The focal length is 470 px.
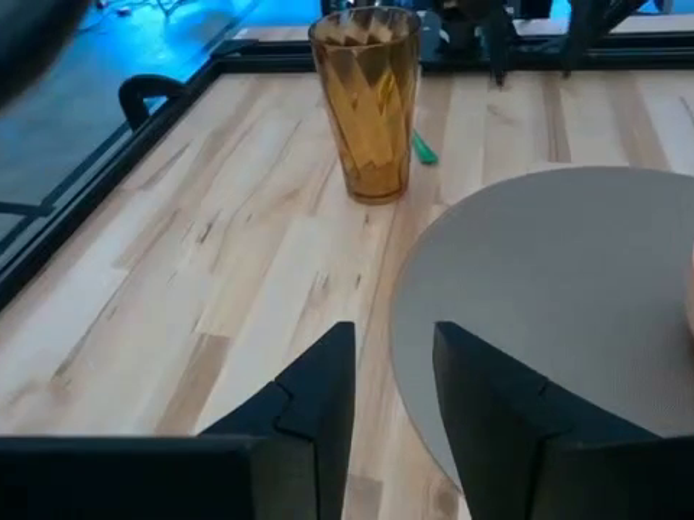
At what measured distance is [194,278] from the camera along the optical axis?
41.6 centimetres

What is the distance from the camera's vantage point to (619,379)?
0.301 meters

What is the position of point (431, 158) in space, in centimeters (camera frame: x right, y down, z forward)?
(9.1, -10.9, 50.2)

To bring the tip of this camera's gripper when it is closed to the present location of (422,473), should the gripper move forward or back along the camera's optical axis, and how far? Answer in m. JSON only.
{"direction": "forward", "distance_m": 0.166}

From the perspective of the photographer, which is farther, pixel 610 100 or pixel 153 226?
pixel 610 100

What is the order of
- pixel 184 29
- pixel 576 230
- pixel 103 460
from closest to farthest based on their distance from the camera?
pixel 103 460 → pixel 576 230 → pixel 184 29

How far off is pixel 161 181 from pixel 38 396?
268 millimetres

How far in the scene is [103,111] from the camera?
9.046 feet

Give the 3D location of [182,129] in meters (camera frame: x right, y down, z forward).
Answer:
(-0.215, -0.171, 0.616)

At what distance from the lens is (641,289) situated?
13.77 inches

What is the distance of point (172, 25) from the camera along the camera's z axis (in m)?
3.714

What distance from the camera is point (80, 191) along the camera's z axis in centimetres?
51.1

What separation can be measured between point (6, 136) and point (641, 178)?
10.567 feet

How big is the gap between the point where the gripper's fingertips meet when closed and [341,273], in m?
0.290

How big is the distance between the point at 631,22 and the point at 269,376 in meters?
0.740

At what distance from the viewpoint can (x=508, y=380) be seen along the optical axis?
7.4 cm

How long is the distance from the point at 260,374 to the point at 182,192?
0.858 feet

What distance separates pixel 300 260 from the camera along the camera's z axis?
1.364ft

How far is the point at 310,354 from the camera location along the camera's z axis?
0.086 metres

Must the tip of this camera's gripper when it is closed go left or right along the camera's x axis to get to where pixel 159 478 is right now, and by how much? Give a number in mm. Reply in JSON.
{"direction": "left", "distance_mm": 26}

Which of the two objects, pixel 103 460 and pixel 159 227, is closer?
pixel 103 460

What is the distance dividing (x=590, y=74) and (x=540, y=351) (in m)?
0.455

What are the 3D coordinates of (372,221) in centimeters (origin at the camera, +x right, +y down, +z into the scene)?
(2.4, -3.6, 44.2)

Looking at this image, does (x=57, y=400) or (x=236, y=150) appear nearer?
(x=57, y=400)

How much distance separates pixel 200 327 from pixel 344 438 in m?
0.311

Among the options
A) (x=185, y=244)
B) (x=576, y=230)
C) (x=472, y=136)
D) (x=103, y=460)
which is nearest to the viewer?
(x=103, y=460)

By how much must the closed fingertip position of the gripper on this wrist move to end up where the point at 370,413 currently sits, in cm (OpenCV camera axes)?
(0.4, 8.1, 19.7)
